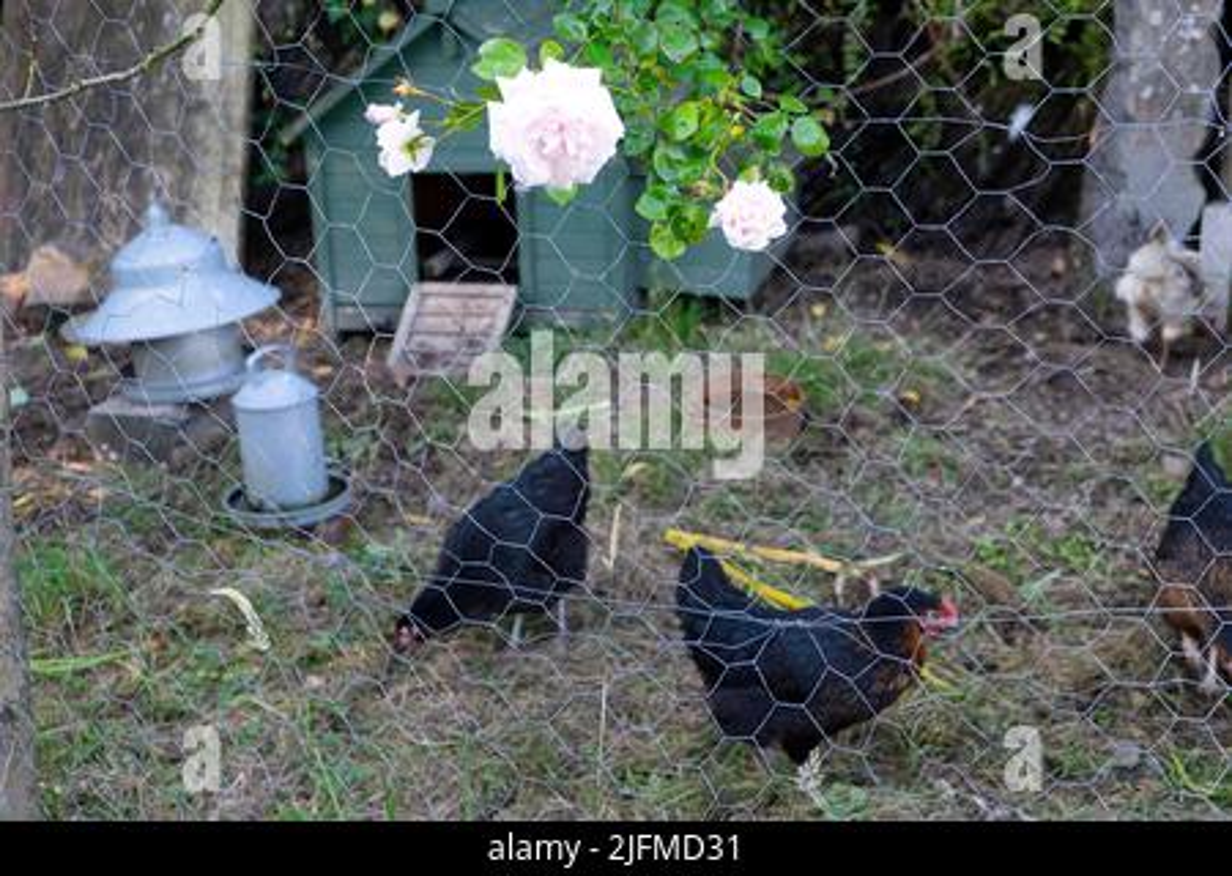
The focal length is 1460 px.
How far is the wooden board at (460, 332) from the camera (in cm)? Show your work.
Opposite edges: (395, 332), (506, 332)
True size ≈ 26.0 cm
Apparent size = 506 - 395 = 111 px
Distance from the camera = focal length · true size / apparent size = 1460 · 26.0 / 111 = 342.0 cm
